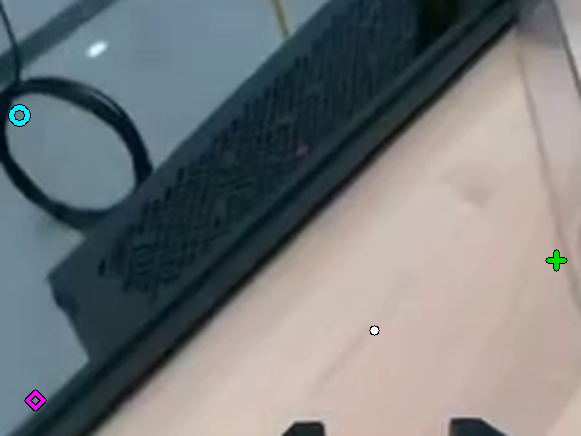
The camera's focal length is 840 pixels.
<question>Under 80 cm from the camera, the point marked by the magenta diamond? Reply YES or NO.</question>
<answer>NO</answer>
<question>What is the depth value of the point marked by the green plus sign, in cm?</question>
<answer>Roughly 42.6 cm.</answer>
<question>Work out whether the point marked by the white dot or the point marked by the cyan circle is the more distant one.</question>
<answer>The point marked by the cyan circle, I'd say.</answer>
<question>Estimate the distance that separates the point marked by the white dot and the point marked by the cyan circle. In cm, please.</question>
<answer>It's about 136.3 cm.</answer>
